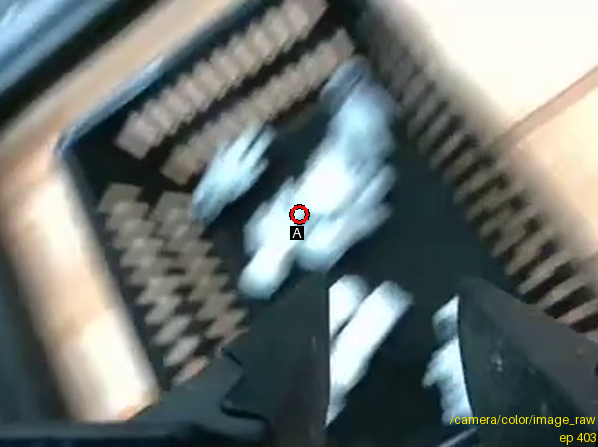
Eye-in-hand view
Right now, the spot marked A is 9.5 cm from the gripper tips.
